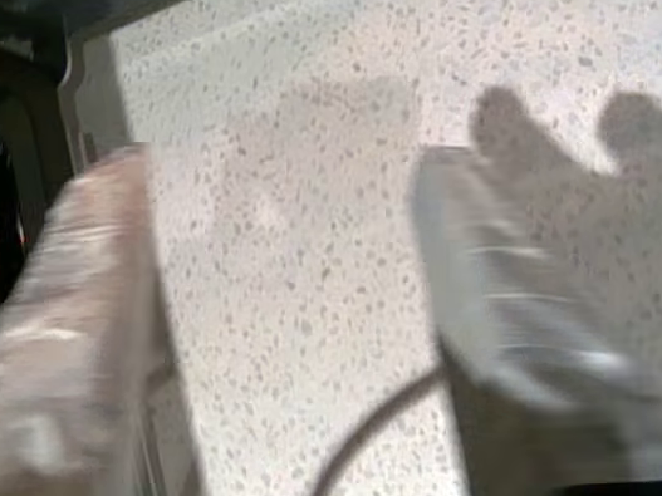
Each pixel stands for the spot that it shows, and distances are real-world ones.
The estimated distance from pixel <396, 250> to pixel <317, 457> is 8.1 centimetres.
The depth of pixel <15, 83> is 31.1 centimetres.
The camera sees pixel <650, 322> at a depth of 26.3 centimetres.
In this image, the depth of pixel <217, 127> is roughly 33.3 centimetres.
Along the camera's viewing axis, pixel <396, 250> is 29.8 centimetres out.
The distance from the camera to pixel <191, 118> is 33.9 centimetres.
